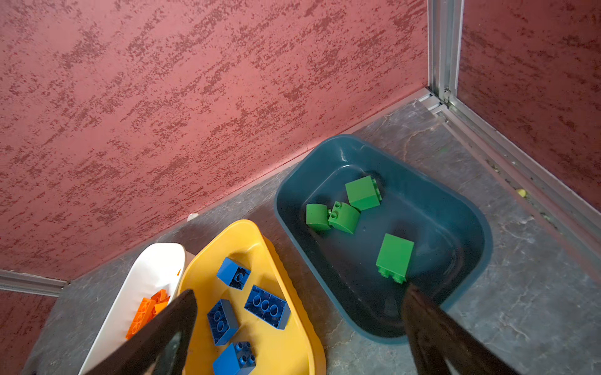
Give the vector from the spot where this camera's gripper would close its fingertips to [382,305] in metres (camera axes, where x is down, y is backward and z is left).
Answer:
(0.086, -0.155, -0.102)

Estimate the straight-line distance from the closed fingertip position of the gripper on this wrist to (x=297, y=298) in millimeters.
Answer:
208

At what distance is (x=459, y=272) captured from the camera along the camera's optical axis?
22.6 cm

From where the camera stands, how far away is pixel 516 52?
25.3 cm

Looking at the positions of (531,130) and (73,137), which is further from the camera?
(73,137)

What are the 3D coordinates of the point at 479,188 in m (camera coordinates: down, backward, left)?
(0.008, -0.262, -0.227)

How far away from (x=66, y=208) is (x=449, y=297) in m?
0.707

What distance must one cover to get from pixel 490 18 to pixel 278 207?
14.29 inches

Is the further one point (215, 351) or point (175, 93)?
point (175, 93)

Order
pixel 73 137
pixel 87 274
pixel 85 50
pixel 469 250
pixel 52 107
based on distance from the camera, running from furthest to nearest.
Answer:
pixel 87 274 → pixel 73 137 → pixel 52 107 → pixel 85 50 → pixel 469 250

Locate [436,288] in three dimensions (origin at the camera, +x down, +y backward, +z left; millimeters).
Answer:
(111, -233, -154)

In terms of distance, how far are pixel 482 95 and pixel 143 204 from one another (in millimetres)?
706

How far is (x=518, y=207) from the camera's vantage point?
9.26 inches

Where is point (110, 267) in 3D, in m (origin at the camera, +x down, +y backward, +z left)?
(0.229, -0.599, 0.530)

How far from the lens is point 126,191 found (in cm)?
46.4

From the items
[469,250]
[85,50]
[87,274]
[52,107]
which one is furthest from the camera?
[87,274]

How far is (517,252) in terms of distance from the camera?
0.219 meters

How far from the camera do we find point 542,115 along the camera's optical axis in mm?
256

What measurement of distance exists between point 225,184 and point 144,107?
0.216 meters

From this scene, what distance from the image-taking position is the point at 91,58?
28.5cm

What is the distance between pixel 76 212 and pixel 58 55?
0.359 m

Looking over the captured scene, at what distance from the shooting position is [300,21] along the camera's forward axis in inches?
11.85

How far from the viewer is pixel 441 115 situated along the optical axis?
36.3 cm

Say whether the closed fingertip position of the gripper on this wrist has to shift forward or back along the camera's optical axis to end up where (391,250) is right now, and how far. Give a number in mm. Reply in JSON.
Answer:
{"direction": "forward", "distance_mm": 151}

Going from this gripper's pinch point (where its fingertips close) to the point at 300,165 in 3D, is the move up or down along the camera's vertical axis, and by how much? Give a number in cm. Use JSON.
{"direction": "up", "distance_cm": 7.6}

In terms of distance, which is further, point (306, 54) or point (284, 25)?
point (306, 54)

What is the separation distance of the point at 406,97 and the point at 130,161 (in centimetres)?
55.3
